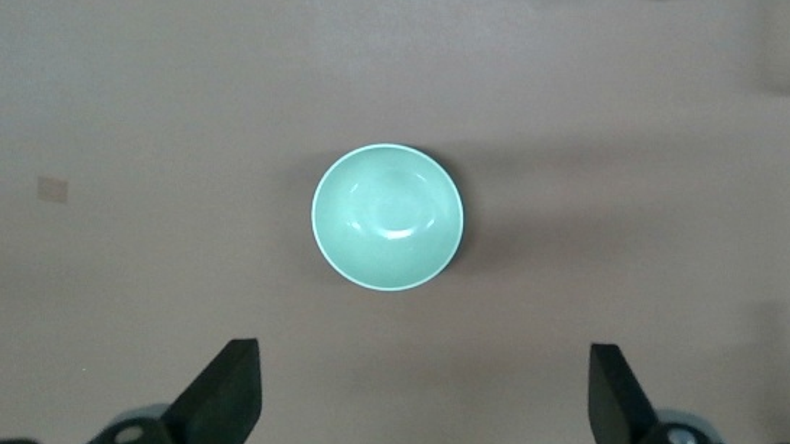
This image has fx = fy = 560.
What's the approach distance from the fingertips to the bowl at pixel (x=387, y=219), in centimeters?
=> 37.9
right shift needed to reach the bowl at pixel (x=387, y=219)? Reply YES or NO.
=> NO
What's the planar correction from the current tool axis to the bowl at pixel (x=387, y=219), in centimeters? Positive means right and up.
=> -6.3, -5.0
